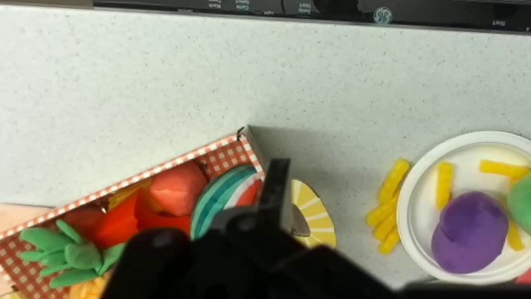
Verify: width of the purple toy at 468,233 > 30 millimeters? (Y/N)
Y

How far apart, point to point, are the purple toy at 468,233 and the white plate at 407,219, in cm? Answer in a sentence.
Going straight from the purple toy at 468,233 to the white plate at 407,219 covers 6.8 centimeters.

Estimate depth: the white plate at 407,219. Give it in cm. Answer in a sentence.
The z-distance from the camera to the white plate at 407,219 is 50.3 centimeters.

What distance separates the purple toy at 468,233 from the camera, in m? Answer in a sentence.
The camera sees the purple toy at 468,233 at a depth of 0.458 meters.

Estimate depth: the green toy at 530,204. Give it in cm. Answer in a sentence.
The estimated depth of the green toy at 530,204 from the camera is 45.7 centimeters.

